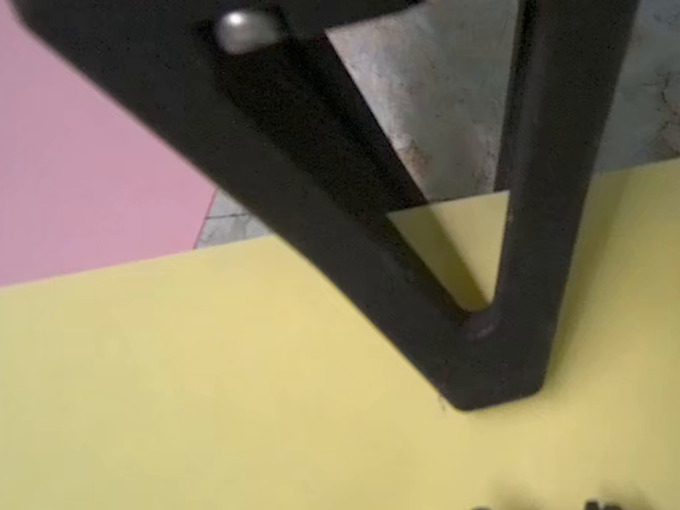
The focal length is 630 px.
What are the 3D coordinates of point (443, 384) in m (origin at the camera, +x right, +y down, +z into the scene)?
(0.017, 0.019, 0.100)

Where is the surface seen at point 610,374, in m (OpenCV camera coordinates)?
(0.046, 0.020, 0.103)

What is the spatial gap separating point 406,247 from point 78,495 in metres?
0.066

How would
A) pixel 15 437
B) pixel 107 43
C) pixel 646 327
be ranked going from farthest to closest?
pixel 15 437 → pixel 646 327 → pixel 107 43

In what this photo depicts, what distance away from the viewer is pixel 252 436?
11.6 cm

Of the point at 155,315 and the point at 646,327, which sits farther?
the point at 155,315

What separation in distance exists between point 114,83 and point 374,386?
6.3 cm

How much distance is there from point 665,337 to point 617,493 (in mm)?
26

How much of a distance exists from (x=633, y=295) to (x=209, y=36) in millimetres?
82

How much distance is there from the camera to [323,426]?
11.3 centimetres

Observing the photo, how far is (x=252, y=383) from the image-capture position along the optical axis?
12.0 cm

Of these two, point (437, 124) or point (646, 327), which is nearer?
point (646, 327)

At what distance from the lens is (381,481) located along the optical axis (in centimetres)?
10.7

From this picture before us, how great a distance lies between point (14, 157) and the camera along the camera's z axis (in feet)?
0.566

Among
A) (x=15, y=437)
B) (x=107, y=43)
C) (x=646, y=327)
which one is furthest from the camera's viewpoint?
(x=15, y=437)

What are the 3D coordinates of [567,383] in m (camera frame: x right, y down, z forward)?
(0.039, 0.021, 0.105)

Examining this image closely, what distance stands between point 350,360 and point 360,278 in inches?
1.22

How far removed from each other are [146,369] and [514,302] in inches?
2.67

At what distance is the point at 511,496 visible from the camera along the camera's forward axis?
10.1 cm

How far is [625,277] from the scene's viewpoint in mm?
110

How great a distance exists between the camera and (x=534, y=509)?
10.0 centimetres

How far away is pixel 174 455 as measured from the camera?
119 millimetres

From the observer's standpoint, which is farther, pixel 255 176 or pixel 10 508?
pixel 10 508
